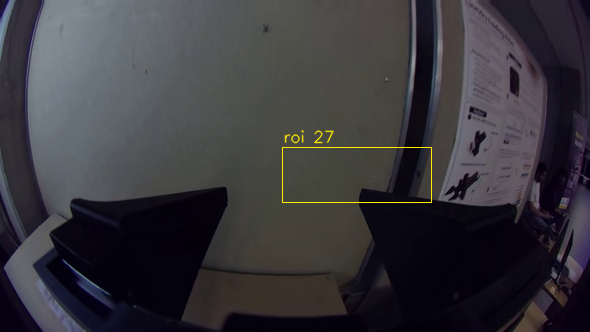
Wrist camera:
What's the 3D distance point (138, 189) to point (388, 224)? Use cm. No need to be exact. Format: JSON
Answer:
{"estimate_cm": 62}
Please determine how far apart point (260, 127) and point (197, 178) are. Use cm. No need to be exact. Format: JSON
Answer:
{"estimate_cm": 20}
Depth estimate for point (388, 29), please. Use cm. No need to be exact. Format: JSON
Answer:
{"estimate_cm": 45}
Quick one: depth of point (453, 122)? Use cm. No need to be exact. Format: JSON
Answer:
{"estimate_cm": 50}
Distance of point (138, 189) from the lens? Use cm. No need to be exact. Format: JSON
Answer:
{"estimate_cm": 46}
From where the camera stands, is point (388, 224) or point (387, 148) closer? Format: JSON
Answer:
{"estimate": "point (388, 224)"}
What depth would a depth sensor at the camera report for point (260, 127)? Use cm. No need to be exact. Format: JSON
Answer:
{"estimate_cm": 47}
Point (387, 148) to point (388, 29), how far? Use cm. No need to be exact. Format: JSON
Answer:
{"estimate_cm": 31}
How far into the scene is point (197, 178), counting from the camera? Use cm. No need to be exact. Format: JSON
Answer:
{"estimate_cm": 47}
